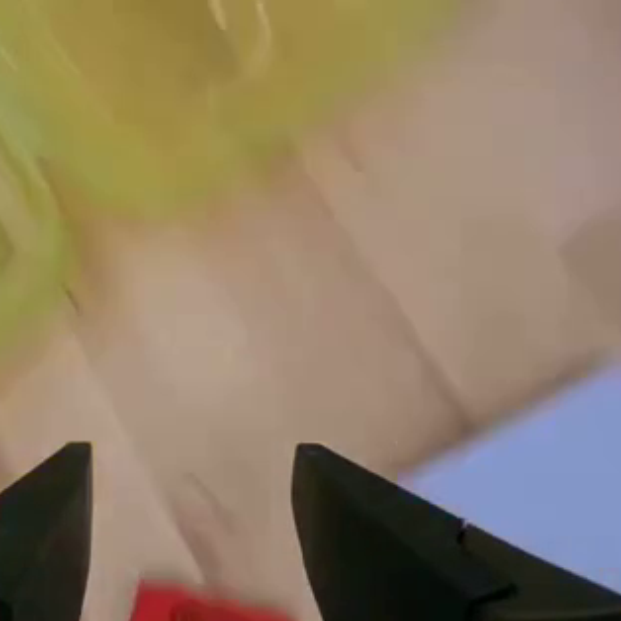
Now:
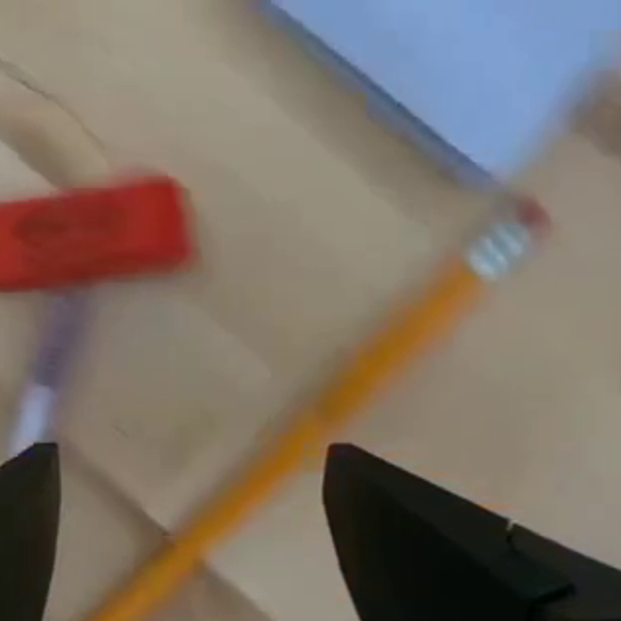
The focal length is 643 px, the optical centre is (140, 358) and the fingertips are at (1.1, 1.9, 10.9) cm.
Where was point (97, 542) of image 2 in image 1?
out of view
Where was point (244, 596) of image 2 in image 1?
out of view
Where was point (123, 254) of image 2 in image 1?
out of view
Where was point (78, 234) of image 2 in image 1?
out of view
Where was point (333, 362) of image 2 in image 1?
out of view
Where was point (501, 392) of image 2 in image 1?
out of view
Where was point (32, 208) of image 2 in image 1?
[186, 600]
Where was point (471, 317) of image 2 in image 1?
out of view
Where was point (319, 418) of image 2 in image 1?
out of view
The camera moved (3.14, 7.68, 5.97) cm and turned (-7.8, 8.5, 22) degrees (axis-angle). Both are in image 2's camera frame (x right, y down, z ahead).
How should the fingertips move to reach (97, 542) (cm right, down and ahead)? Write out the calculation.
Same point in image 1: out of view, so can't triangulate
Depth ≈ 15.7 cm
Right of the camera = (x - centre x) × depth / focal length = (97 - 140) × 15.7 / 643 = -1.0 cm
Down from the camera = (y - centre y) × depth / focal length = (542 - 358) × 15.7 / 643 = 4.5 cm
From the fingertips = (right, down, depth) - fingertips = (-1.0, 4.5, 15.7) - (1.1, 1.9, 10.9) = (-2.1, 2.6, 4.8) cm
Between the fingers? no
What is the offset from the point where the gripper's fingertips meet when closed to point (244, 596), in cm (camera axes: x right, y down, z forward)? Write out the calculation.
Same point in image 1: out of view, so can't triangulate
Depth ≈ 15.8 cm
Right of the camera = (x - centre x) × depth / focal length = (244 - 140) × 15.8 / 643 = 2.6 cm
Down from the camera = (y - centre y) × depth / focal length = (596 - 358) × 15.8 / 643 = 5.8 cm
From the fingertips = (right, down, depth) - fingertips = (2.6, 5.8, 15.8) - (1.1, 1.9, 10.9) = (1.5, 3.9, 4.9) cm
Between the fingers? no
